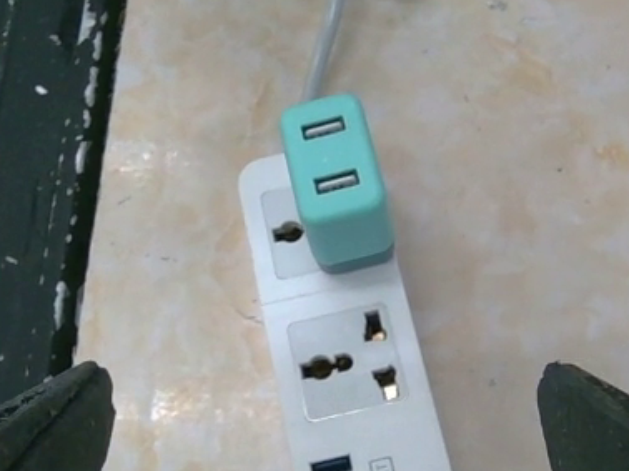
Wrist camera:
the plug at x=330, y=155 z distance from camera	20.7 cm
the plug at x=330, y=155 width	2.5 cm
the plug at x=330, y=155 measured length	5.4 cm
